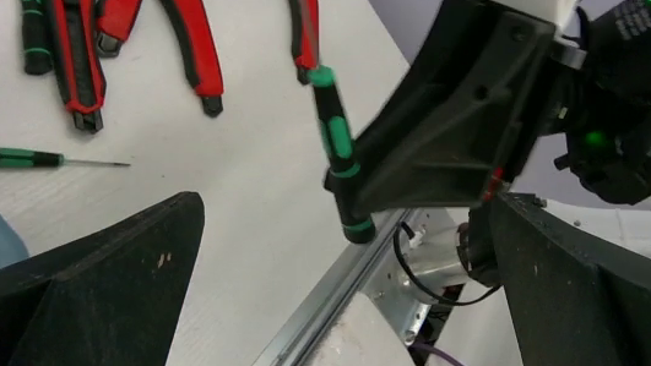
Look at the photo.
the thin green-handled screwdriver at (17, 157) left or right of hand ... left
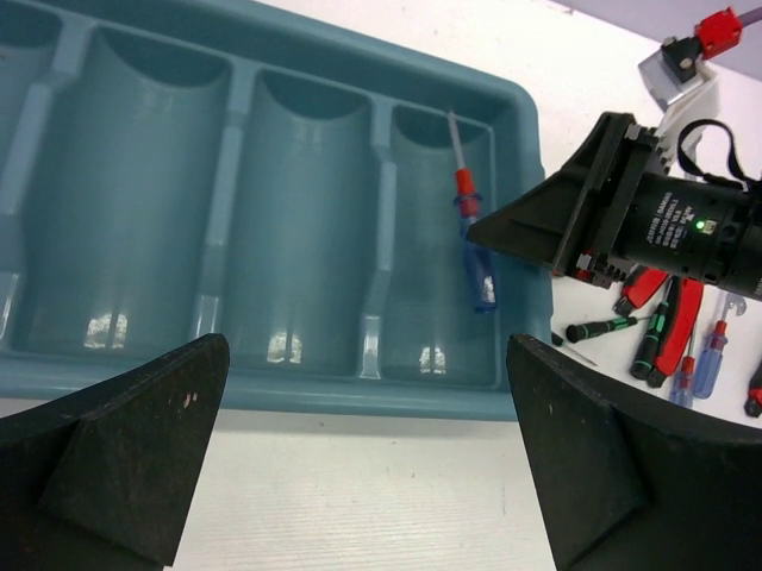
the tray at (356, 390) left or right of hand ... left
